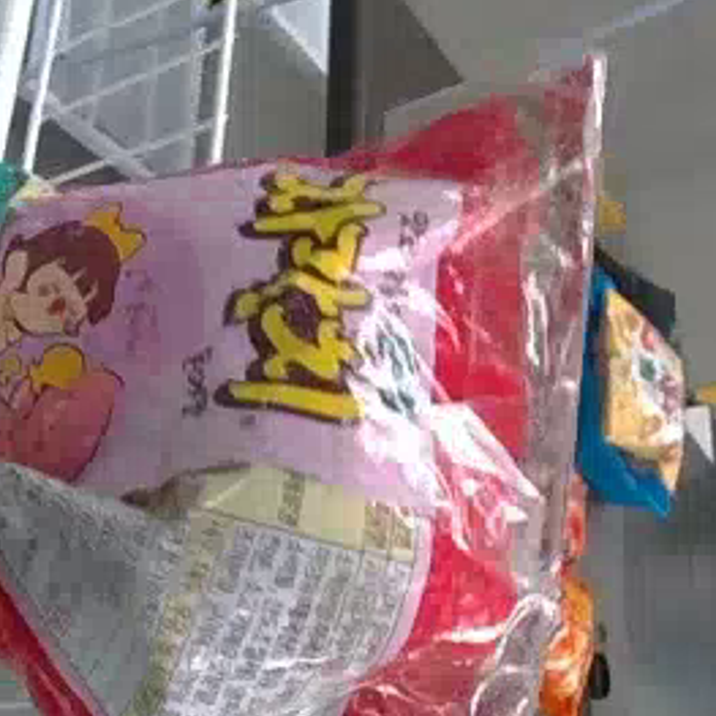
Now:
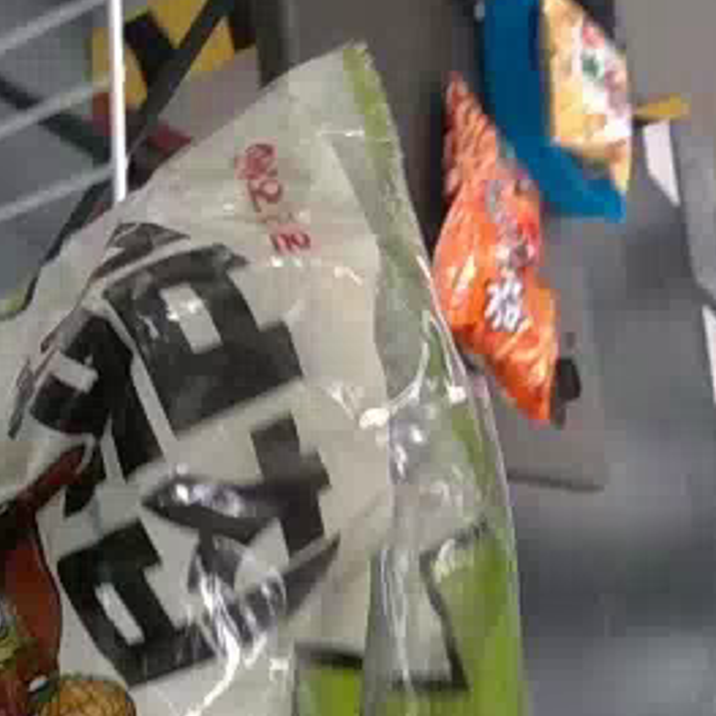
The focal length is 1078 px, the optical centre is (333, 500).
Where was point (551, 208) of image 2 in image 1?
[596, 497]
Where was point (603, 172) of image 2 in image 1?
[652, 469]
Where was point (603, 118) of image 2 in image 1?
[657, 421]
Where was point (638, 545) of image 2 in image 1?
out of view
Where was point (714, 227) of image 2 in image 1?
out of view
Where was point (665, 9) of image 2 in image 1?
out of view
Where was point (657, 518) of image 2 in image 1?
out of view
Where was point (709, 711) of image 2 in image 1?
out of view
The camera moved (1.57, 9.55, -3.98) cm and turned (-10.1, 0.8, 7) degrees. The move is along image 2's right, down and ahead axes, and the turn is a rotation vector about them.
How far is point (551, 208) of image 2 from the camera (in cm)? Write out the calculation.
Match in image 1: (596, 497)
Lens distortion: small
Corrected for the turn = (596, 497) rotated by (10.1, -0.8, -7) degrees = (571, 274)
Shift in y = 274 - 208 = 66 px
Pixels from centre = 274 - 500 = -226 px
Depth = (focal length * move down - pixels from centre * move ahead) / shift = (1078 * 9.55 - (-226) * (-3.98)) / 66 = (10294.9 - 899.48) / 66 = 9395.42 / 66 = 142.4 cm
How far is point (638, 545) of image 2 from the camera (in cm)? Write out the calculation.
Match in image 1: out of view, so can't triangulate
Estimated depth: about 411.2 cm
